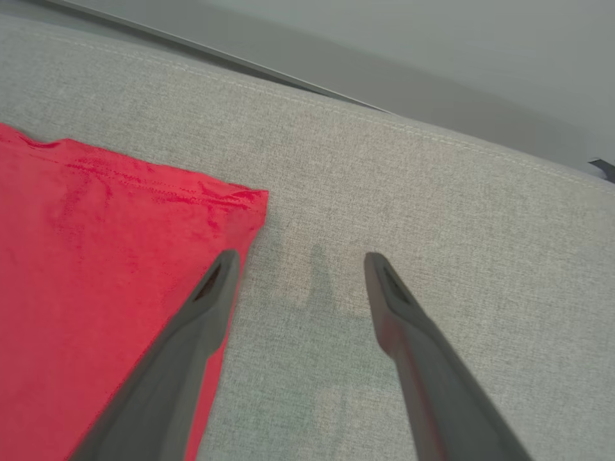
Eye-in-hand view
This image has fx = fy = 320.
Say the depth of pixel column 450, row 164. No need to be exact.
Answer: 9 inches
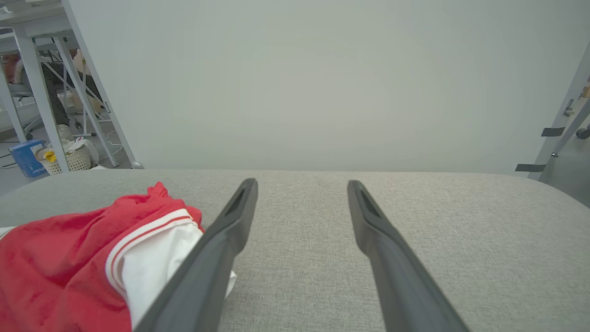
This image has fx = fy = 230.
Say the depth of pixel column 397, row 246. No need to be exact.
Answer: 3 inches
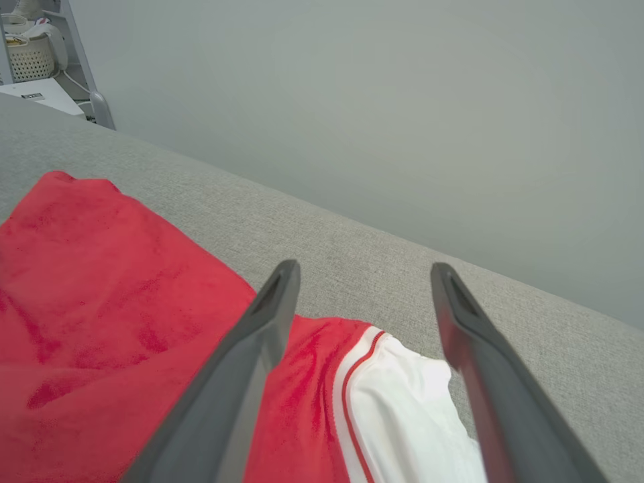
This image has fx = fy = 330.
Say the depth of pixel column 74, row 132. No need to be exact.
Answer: 15 inches
